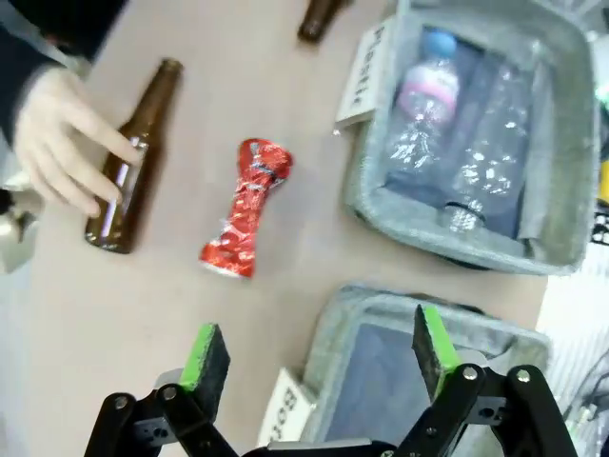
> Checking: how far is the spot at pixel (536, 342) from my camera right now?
approximately 283 millimeters
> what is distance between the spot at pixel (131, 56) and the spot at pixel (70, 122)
approximately 144 millimeters
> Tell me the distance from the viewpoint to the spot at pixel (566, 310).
approximately 497 millimeters
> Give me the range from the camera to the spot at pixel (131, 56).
approximately 326 millimeters
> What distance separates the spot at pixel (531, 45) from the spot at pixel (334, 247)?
approximately 351 millimeters
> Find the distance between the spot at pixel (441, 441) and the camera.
approximately 68 millimeters
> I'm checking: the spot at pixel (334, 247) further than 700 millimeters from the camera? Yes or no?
no
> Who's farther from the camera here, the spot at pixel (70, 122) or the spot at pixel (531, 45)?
the spot at pixel (531, 45)
